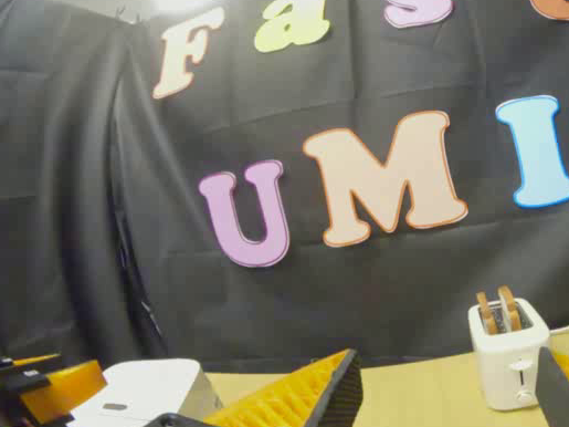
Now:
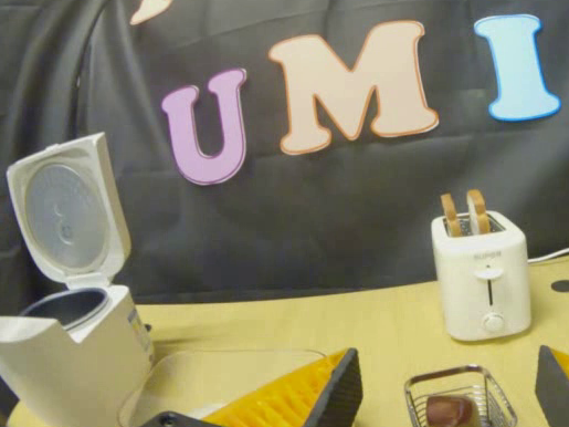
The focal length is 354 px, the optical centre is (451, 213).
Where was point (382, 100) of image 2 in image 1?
[415, 194]
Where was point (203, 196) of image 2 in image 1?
[250, 276]
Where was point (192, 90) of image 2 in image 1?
[229, 177]
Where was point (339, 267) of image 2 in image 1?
[384, 339]
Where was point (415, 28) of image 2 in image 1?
[441, 118]
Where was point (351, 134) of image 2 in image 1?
[389, 227]
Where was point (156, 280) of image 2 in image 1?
[209, 349]
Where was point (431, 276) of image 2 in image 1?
[468, 352]
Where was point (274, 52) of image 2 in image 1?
[308, 146]
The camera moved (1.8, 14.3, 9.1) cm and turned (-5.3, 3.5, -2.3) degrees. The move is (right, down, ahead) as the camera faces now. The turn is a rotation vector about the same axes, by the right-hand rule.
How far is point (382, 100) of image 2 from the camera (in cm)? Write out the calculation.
Same point in image 1: (415, 194)
Lens distortion: too large to triangulate
Depth ≈ 74.8 cm
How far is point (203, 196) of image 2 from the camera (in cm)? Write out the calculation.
Same point in image 1: (250, 276)
Lens distortion: too large to triangulate
Depth ≈ 71.3 cm
